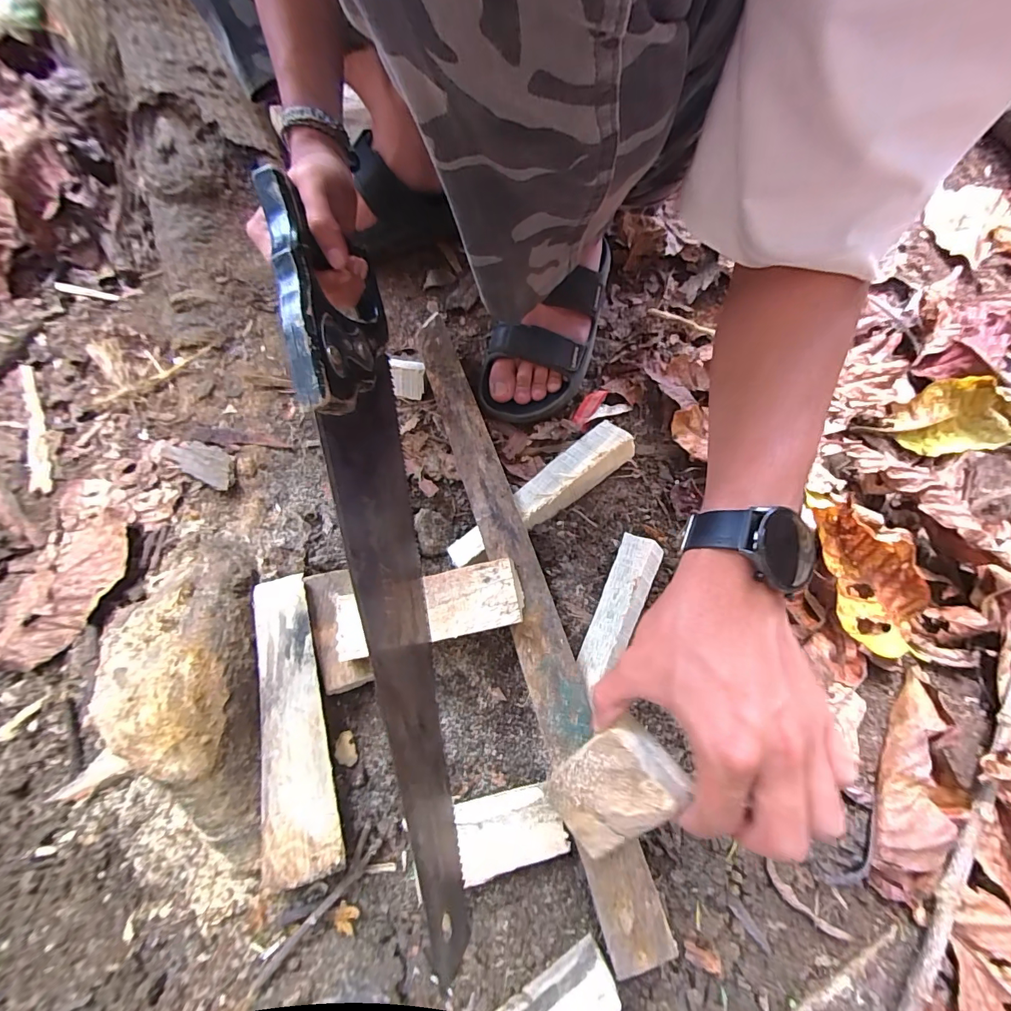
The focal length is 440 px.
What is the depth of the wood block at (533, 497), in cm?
43.1
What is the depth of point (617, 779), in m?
0.267
